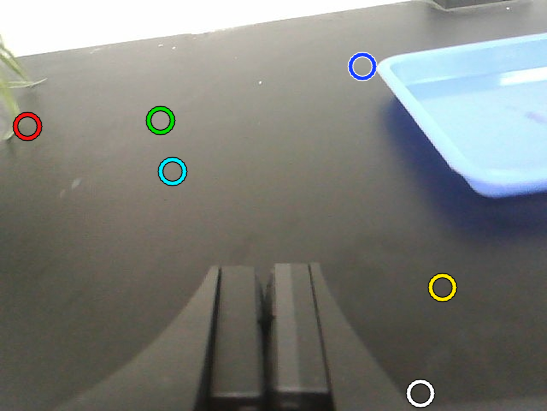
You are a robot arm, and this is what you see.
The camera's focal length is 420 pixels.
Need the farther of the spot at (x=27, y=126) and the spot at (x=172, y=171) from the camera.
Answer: the spot at (x=27, y=126)
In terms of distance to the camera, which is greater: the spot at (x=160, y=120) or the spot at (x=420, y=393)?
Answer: the spot at (x=160, y=120)
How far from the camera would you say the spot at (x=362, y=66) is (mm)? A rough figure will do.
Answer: about 558 millimetres
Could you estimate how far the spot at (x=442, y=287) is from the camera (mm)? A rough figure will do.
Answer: about 260 millimetres
